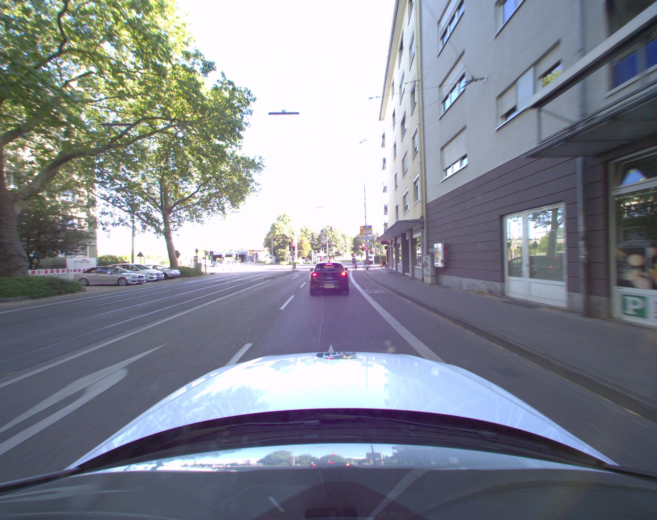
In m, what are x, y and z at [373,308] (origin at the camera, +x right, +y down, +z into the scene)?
(1.24, 1.52, 7.58)

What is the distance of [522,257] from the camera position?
672 cm

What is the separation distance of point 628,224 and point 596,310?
915 cm

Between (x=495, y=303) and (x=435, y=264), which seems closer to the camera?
(x=495, y=303)

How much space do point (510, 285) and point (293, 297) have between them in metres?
7.45

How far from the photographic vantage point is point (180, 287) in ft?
49.6

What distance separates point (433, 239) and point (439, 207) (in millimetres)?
1525

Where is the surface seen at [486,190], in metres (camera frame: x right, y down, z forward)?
(5.00, -2.18, 7.99)

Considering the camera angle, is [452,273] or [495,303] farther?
[452,273]

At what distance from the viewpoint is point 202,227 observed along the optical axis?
3386 cm

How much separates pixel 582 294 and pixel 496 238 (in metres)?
2.93

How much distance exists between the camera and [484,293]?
8170 millimetres

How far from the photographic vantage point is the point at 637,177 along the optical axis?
16.2ft

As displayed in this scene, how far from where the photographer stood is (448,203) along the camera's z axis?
10388mm

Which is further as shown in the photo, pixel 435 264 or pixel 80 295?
pixel 80 295

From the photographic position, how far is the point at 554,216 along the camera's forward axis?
19.2 ft

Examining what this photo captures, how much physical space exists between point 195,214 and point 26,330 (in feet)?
90.7

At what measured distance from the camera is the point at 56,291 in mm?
13015

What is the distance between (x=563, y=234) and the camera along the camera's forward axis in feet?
18.3

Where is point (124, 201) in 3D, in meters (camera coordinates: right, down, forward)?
(-18.87, -5.05, 22.19)

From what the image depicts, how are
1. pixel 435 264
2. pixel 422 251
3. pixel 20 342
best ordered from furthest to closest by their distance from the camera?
pixel 422 251
pixel 435 264
pixel 20 342

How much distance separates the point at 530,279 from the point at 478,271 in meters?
2.00

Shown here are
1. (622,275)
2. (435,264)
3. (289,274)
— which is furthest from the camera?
(289,274)
